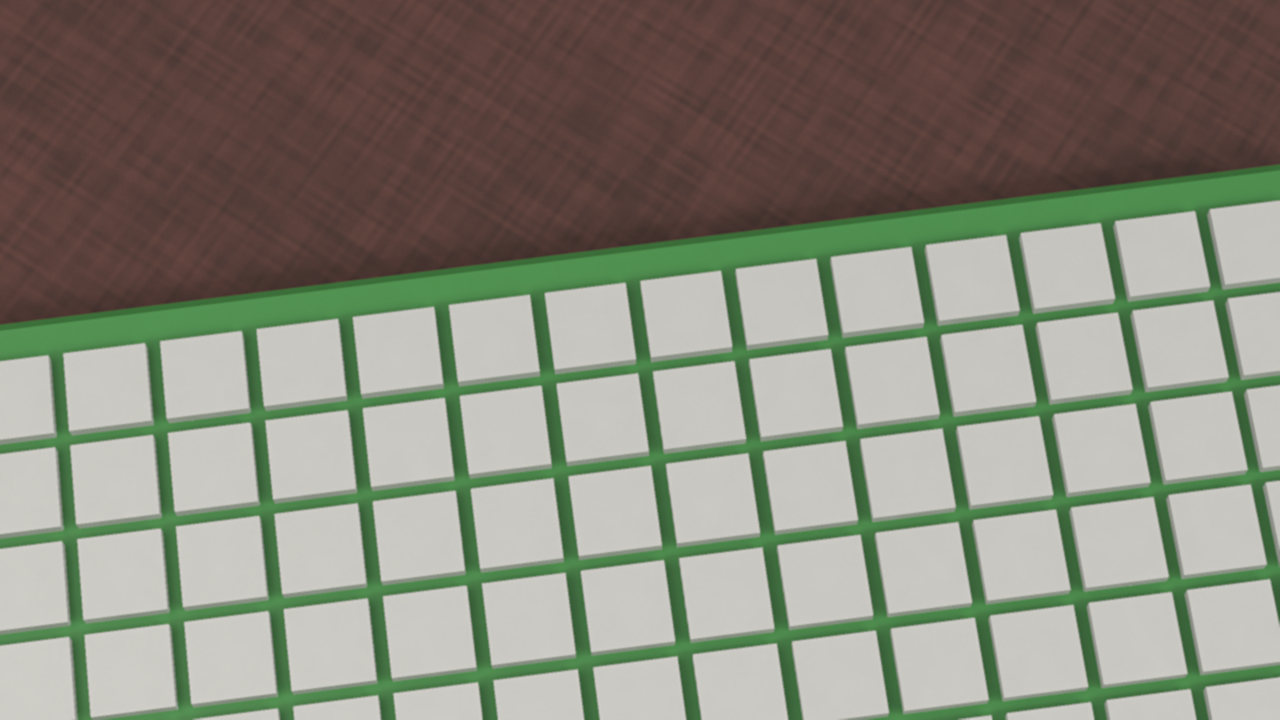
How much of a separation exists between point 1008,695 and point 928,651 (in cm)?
1.7

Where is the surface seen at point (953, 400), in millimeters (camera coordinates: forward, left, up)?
(600, -61, -8)

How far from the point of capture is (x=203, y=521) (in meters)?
0.596

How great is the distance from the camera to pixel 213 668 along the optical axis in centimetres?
58.4

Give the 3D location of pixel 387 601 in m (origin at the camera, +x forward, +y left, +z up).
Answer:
(0.588, 0.048, -0.046)

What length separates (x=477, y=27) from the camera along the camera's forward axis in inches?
25.47

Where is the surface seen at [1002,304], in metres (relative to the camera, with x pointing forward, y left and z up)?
(0.606, -0.071, 0.011)

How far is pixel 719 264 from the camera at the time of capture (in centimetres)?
61.2

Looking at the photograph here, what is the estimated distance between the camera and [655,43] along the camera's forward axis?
2.118ft

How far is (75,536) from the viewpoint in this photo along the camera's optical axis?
1.953 ft

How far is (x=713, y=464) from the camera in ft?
1.955

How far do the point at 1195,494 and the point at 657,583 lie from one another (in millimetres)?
105

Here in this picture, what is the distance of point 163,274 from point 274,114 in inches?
1.63

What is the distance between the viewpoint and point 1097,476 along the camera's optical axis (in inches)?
23.41

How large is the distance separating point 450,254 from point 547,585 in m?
0.080

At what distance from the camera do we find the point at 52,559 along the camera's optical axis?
59.1 centimetres

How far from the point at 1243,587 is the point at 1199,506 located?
0.018 meters
